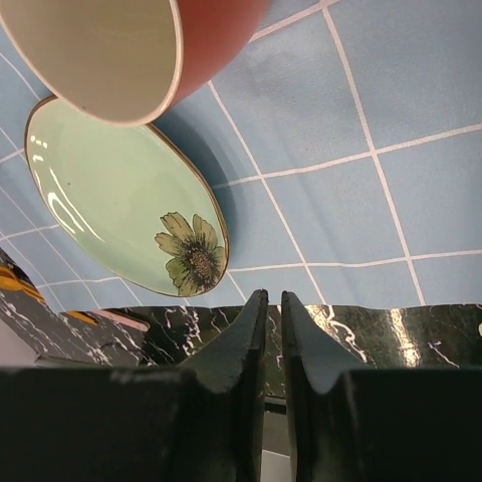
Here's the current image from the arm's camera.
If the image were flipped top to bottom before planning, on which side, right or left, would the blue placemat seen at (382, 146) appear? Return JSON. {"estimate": "right"}
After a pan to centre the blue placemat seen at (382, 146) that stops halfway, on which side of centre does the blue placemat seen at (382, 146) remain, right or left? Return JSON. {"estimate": "right"}
